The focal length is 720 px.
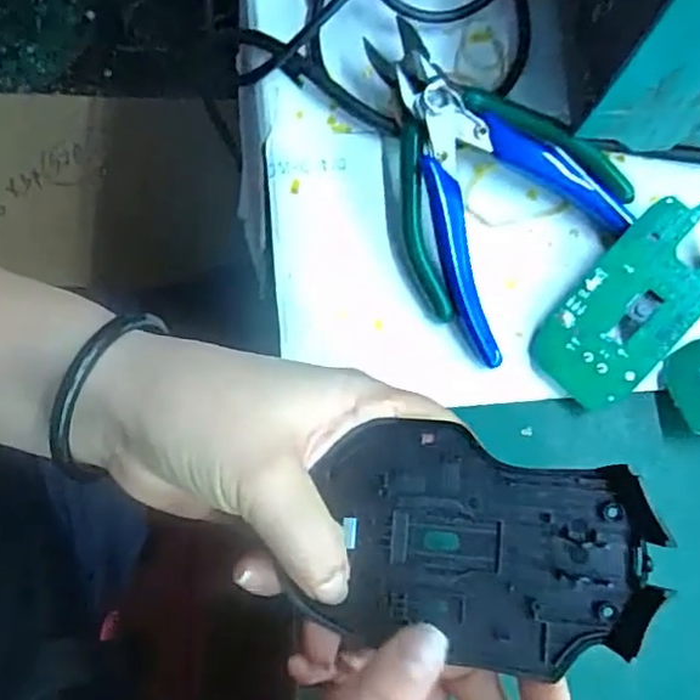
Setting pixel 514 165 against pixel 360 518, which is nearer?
pixel 360 518

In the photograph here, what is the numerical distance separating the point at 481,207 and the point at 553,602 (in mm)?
173

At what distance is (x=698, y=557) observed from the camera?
0.303 m

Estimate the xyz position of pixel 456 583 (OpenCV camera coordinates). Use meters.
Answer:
(0.034, 0.075, 0.231)

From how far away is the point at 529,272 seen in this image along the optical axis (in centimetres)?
32.2

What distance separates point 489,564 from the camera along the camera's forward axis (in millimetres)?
231

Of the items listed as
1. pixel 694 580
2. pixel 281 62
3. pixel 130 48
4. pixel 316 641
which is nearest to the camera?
pixel 316 641

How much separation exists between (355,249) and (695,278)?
0.457 feet

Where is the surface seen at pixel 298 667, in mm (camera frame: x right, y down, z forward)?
(-17, 105, 232)

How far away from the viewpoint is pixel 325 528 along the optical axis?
0.210 metres

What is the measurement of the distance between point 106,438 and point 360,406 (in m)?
0.082

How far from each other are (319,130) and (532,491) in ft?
0.623

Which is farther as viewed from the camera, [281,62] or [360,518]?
[281,62]

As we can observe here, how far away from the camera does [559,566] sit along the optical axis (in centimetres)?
23.0

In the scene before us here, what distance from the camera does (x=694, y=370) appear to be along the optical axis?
0.311 metres

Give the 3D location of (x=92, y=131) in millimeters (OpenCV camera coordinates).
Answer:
(-236, -199, 662)

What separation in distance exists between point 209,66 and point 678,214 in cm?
65.4

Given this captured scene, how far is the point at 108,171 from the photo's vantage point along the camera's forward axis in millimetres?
684

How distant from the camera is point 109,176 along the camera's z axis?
2.256 ft

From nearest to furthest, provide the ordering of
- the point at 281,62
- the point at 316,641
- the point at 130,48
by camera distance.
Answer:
the point at 316,641, the point at 281,62, the point at 130,48

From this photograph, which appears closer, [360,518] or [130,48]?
[360,518]

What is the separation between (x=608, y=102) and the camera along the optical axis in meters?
0.293
